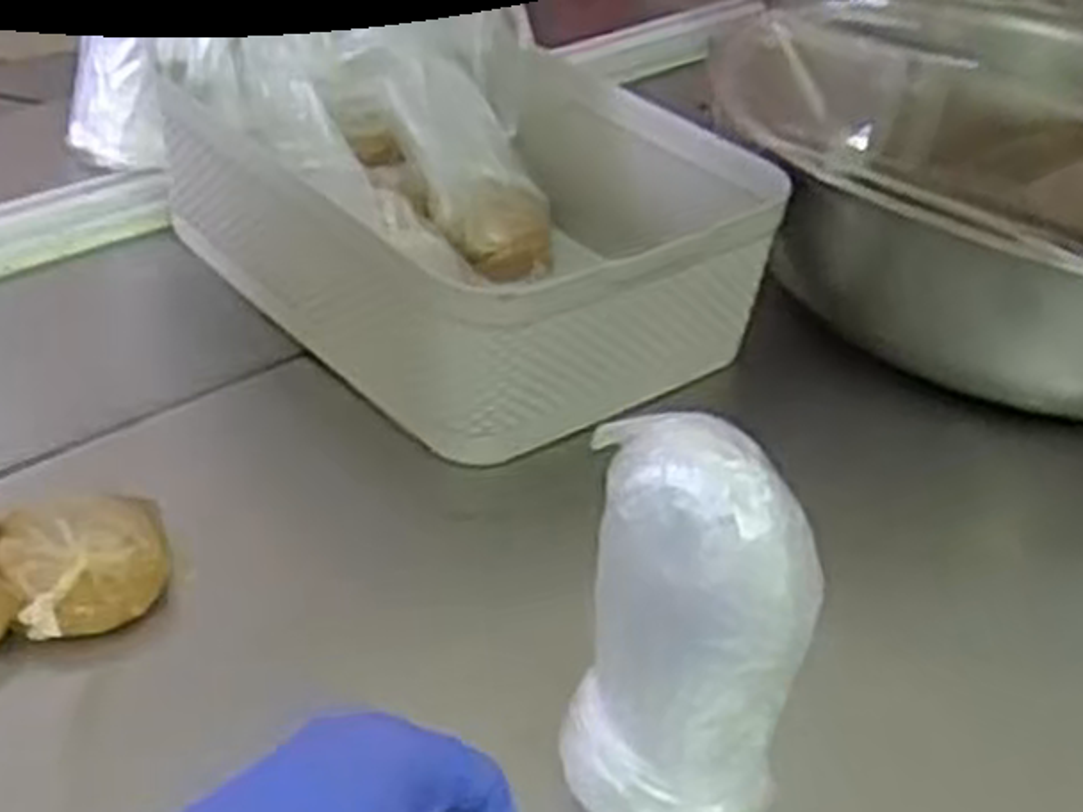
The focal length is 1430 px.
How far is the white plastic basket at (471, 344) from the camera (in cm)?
107.4
